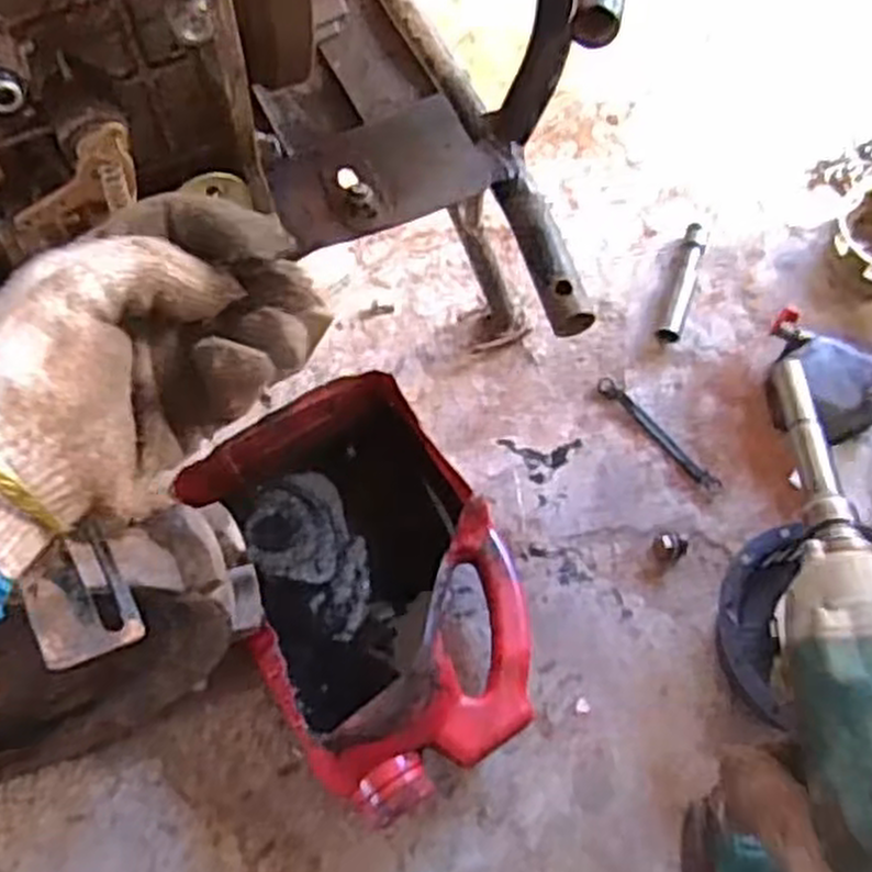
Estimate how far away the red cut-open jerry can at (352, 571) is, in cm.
66.4
